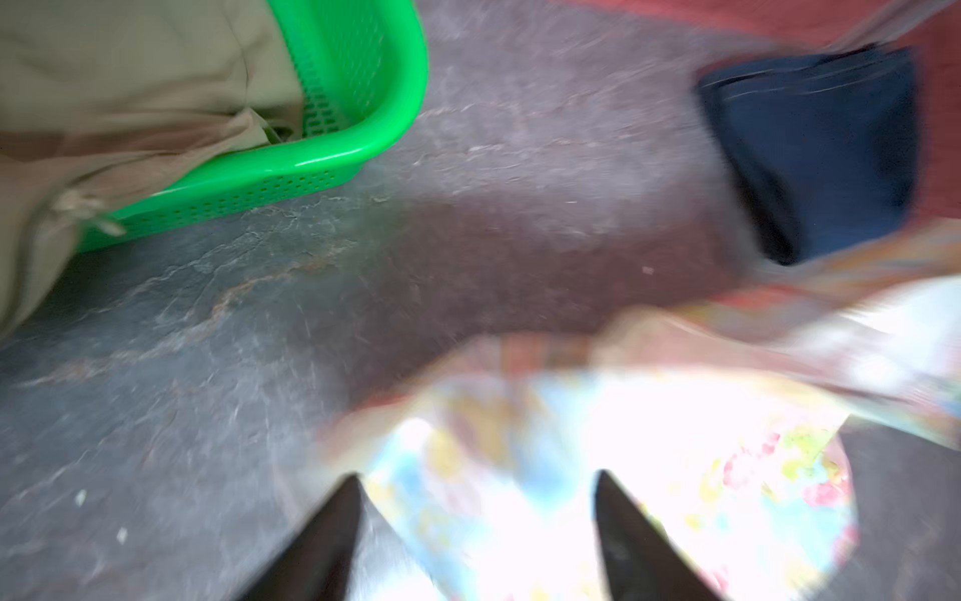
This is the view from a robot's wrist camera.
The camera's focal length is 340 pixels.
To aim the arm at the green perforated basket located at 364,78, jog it 0.072 metres to the left and 0.109 metres up.
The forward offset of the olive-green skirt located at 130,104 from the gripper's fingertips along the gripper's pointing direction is 0.182 metres.
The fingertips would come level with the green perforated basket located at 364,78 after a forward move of 0.204 metres.
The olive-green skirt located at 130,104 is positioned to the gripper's left.
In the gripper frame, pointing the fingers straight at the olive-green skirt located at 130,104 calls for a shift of 0.214 metres to the left and 0.094 metres up.
